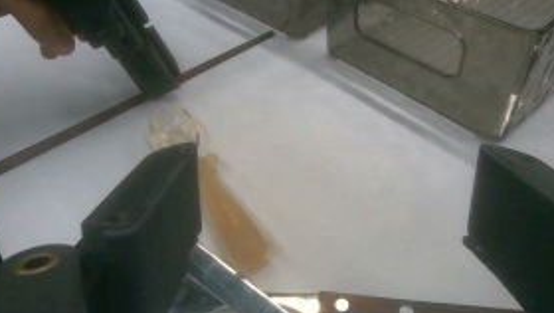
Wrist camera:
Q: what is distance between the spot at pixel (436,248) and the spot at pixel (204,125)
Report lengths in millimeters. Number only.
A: 164
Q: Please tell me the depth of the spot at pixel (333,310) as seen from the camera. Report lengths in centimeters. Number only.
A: 18.3
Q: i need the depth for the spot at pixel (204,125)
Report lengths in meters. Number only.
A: 0.290
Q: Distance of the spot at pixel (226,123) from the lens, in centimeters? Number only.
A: 29.0
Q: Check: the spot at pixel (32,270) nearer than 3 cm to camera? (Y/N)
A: N
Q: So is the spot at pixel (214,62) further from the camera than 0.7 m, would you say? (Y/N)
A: N
